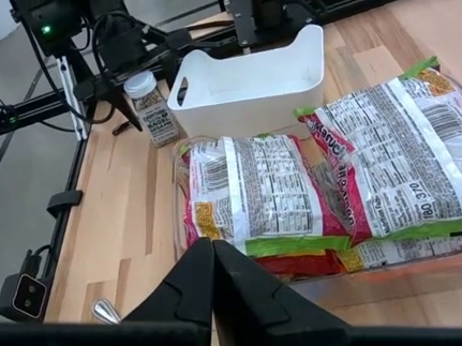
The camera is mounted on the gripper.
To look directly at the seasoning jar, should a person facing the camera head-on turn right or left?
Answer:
Right.
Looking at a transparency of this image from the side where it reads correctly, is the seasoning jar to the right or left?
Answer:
Left.
